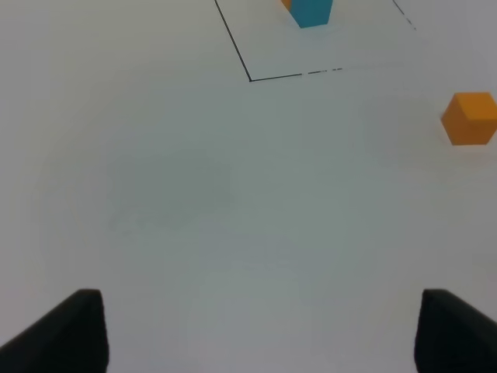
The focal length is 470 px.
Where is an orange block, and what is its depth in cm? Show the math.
Pixel: (470, 116)
Endpoints: (469, 92), (469, 144)
Size in the image = 144 - 92 = 52 px
True size: about 5.1 cm
Depth = focal length * true size / size in the image = 470 * 5.1 / 52 = 46.1 cm
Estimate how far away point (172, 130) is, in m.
0.456
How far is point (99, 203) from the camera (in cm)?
39.4
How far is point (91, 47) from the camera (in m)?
0.524
